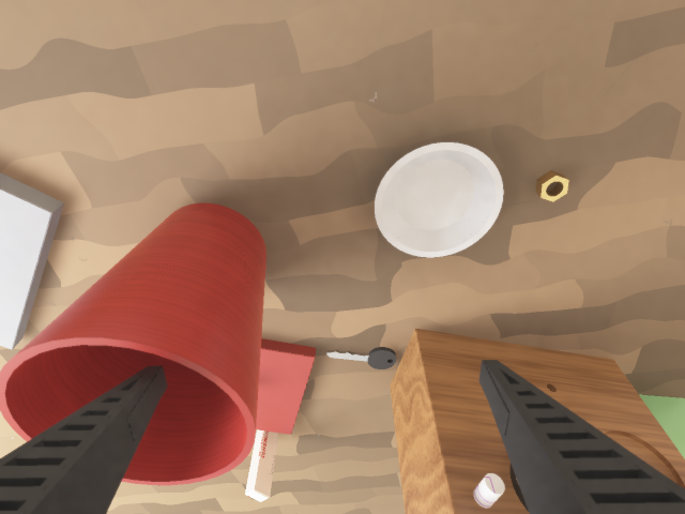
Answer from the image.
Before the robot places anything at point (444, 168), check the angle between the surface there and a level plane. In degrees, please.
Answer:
0
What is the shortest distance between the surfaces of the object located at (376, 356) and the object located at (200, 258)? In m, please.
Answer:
0.074
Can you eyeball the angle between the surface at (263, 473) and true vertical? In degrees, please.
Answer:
0
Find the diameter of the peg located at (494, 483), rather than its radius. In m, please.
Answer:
0.009
